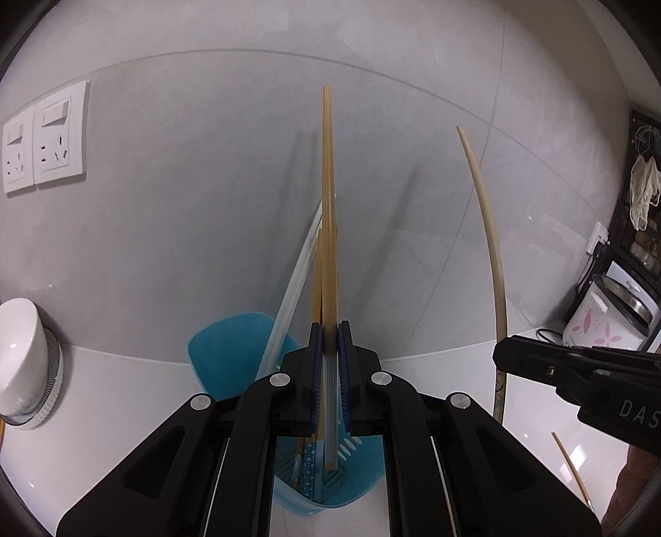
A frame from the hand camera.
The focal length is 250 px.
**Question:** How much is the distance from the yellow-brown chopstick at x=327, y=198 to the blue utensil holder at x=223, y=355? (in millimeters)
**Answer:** About 152 millimeters

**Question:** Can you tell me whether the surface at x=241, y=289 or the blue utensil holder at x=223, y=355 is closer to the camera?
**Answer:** The blue utensil holder at x=223, y=355

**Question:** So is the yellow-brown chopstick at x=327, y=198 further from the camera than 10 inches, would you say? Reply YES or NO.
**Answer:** NO

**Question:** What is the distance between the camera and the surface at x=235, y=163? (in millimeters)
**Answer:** About 170 millimeters

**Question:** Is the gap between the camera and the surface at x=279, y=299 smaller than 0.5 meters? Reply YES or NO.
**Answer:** YES

